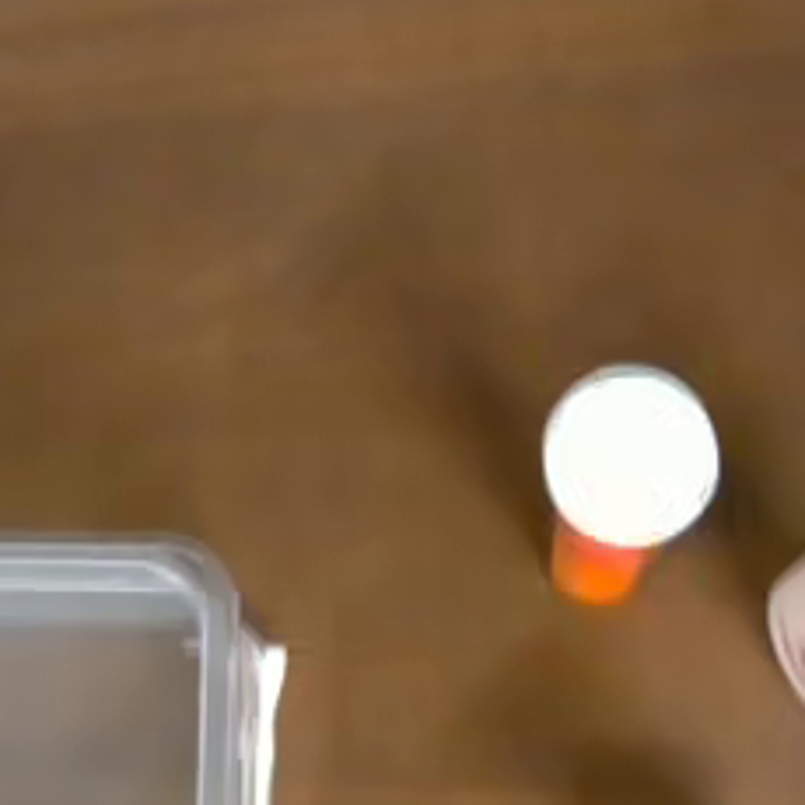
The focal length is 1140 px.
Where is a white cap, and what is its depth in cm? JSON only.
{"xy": [631, 449], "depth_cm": 22.5}
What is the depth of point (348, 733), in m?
0.360
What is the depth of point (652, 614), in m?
0.352
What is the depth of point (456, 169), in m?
0.384
